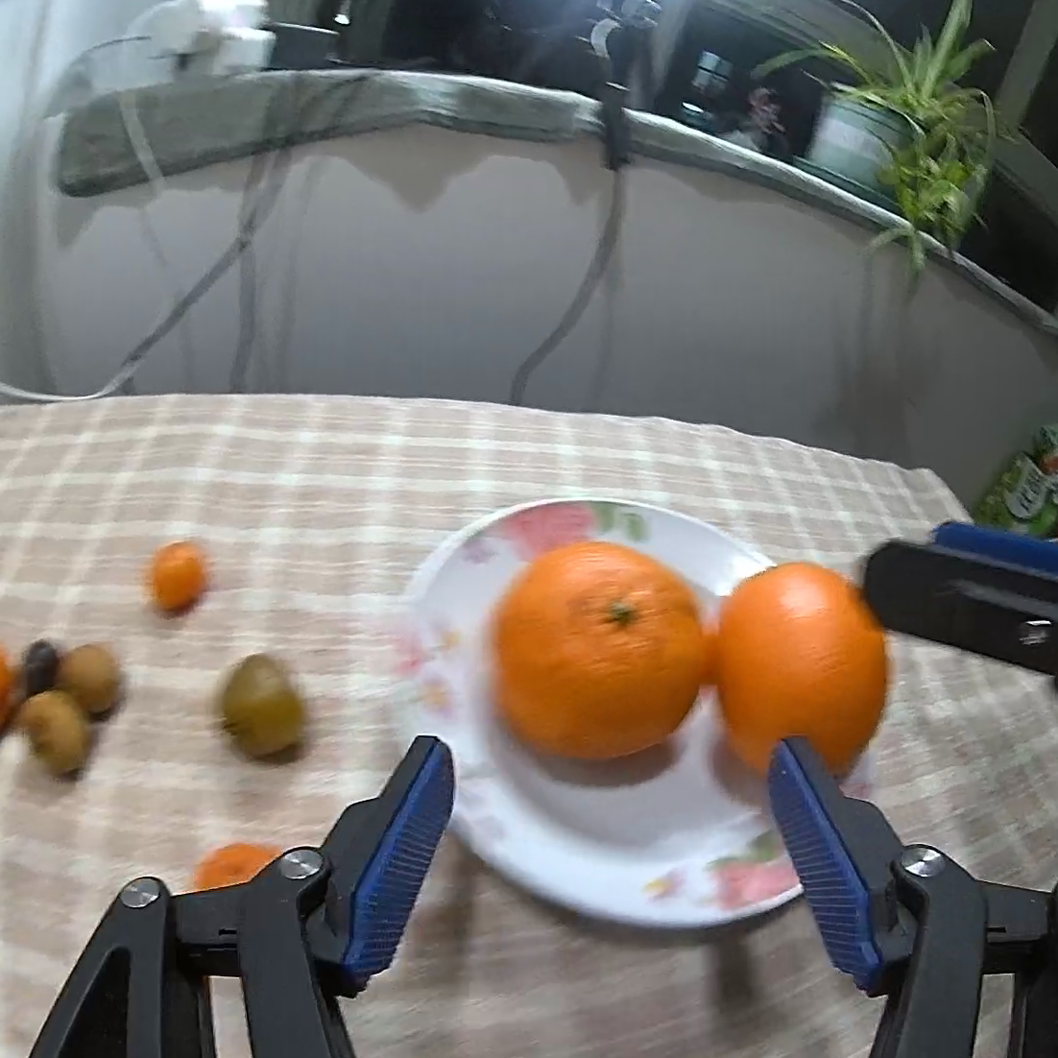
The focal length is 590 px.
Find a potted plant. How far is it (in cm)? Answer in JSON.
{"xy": [902, 129], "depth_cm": 38.2}
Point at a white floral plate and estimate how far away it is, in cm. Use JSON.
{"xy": [668, 840], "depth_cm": 18.1}
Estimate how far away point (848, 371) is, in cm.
56.5
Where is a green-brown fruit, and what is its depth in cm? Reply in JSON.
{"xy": [263, 714], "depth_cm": 15.8}
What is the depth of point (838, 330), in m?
0.523
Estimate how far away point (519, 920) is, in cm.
15.9
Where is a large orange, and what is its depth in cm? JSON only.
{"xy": [599, 644], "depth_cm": 16.8}
